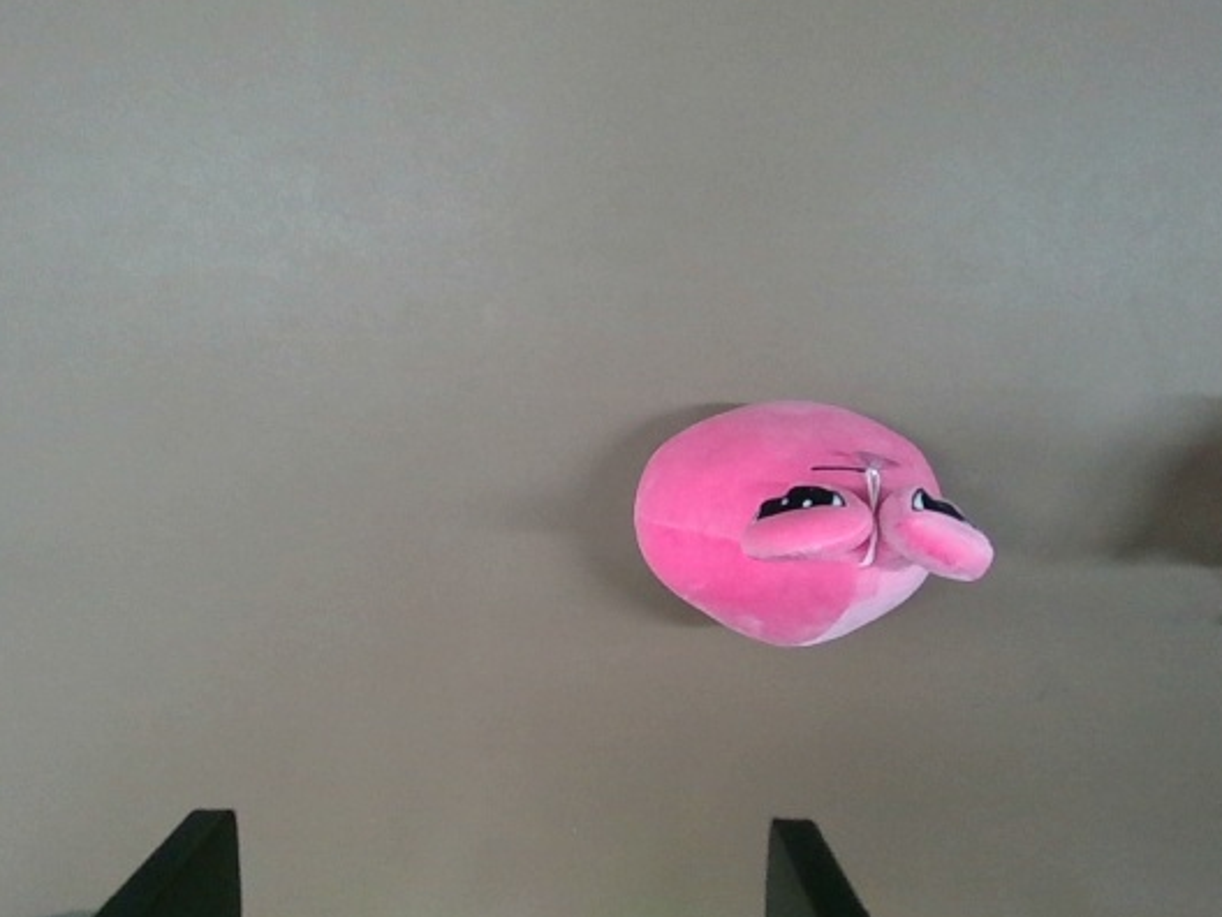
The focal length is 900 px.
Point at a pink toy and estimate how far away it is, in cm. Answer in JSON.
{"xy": [792, 519], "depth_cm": 43.9}
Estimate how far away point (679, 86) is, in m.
0.552
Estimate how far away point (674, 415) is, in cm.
60.1
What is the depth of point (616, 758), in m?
0.661
